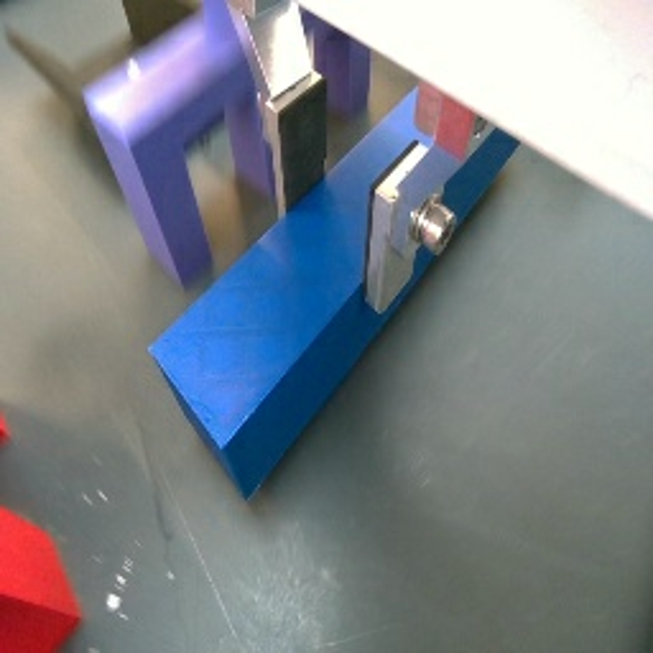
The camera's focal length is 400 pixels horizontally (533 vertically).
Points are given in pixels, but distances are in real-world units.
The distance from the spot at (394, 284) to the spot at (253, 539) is 8.6 centimeters.
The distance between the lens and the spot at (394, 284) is 13.0 centimeters.
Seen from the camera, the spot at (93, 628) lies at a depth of 13.5 centimeters.
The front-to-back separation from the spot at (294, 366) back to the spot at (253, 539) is 2.6 centimeters.
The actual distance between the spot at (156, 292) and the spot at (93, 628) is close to 11.1 centimeters.
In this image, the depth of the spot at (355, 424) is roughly 16.5 centimeters.
